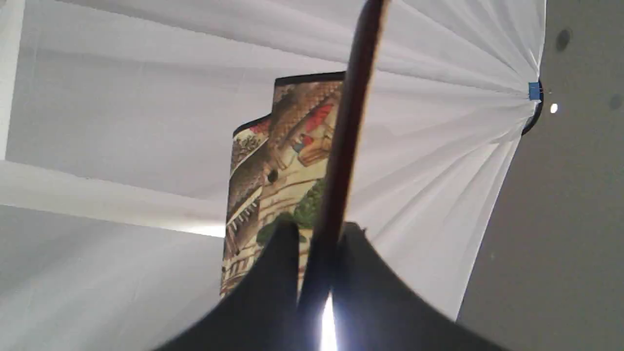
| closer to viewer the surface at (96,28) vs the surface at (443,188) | surface at (96,28) |
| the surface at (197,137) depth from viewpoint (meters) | 1.20 |
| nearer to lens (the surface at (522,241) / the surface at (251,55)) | surface at (251,55) |
